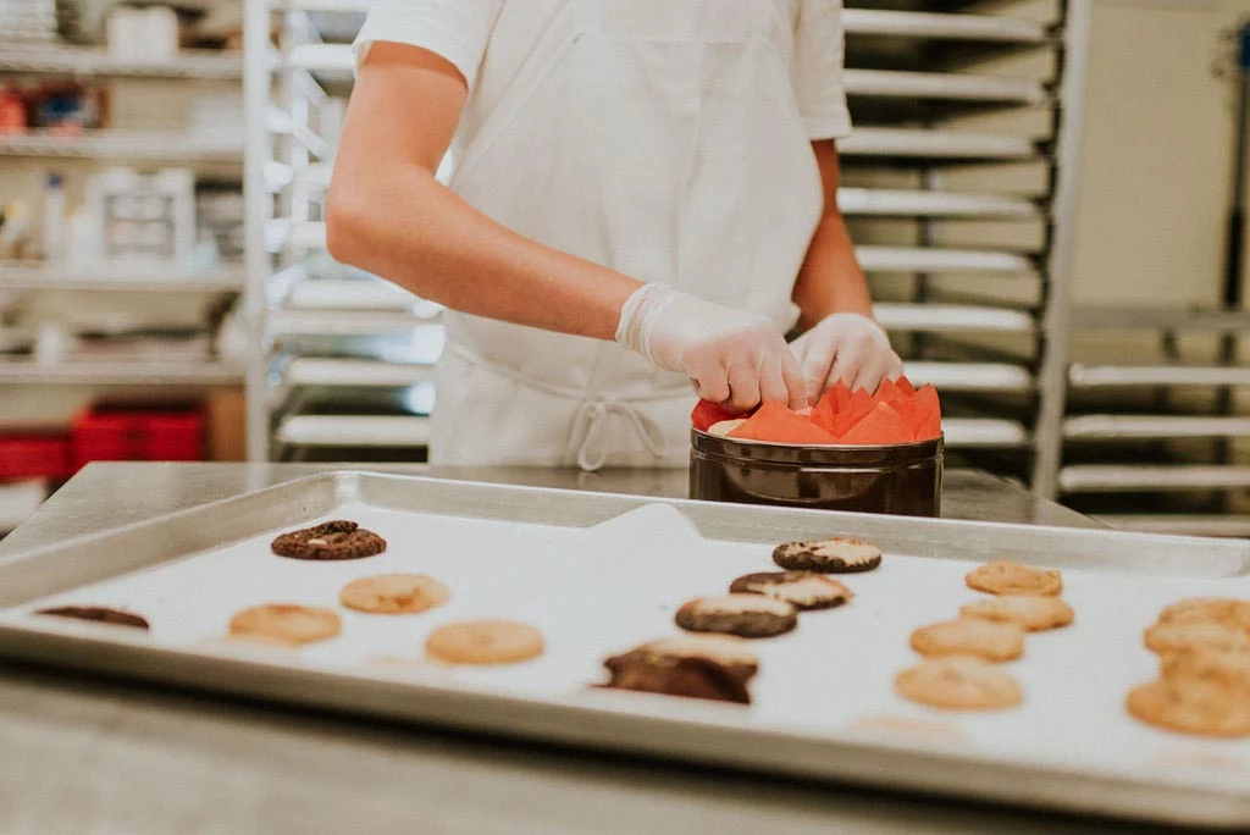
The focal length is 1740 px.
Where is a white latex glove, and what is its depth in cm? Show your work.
Position in the image: (712, 347)
Edge pixels: (624, 307), (803, 392)
Size in pixels = √((803 − 624)² + (392 − 307)²) = 198 px
True size ≈ 16.4 cm
Depth = focal length × true size ÷ size in pixels = 1740 × 16.4 ÷ 198 = 144.1 cm
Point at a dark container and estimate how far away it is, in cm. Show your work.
Position in the image: (818, 474)
Edge pixels: (690, 469), (940, 481)
Size in pixels = √((940 − 690)² + (481 − 469)²) = 250 px
True size ≈ 18.2 cm
Depth = focal length × true size ÷ size in pixels = 1740 × 18.2 ÷ 250 = 126.7 cm
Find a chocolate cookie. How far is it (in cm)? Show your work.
Position in the image: (698, 648)
Edge pixels: (609, 659), (758, 658)
Size in pixels = √((758 − 609)² + (659 − 658)²) = 149 px
True size ≈ 8.6 cm
Depth = focal length × true size ÷ size in pixels = 1740 × 8.6 ÷ 149 = 100.4 cm
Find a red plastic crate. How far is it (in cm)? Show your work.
Position in the image: (138, 433)
Edge pixels: (73, 436), (203, 431)
Size in pixels = √((203 − 73)² + (436 − 431)²) = 130 px
True size ≈ 24.8 cm
Depth = focal length × true size ÷ size in pixels = 1740 × 24.8 ÷ 130 = 331.9 cm
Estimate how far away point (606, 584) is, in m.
1.152
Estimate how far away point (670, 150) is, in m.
1.716
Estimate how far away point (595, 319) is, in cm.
151.7
